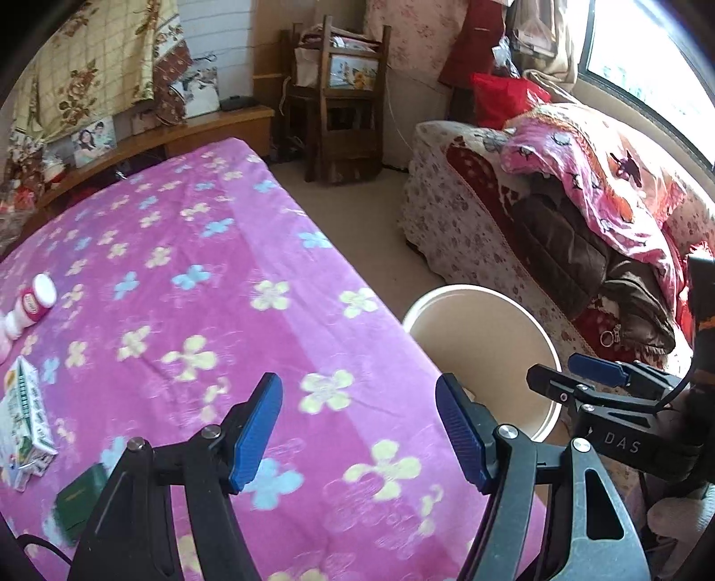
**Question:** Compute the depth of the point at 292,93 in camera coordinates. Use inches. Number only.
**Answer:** 43.2

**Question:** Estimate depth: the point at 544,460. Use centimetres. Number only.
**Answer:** 6.1

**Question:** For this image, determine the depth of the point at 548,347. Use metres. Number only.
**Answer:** 0.344

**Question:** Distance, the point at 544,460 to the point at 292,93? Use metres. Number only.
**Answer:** 1.620

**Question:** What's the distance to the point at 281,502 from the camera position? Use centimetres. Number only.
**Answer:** 13.6

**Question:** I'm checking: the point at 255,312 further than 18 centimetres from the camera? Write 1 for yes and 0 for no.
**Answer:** 1

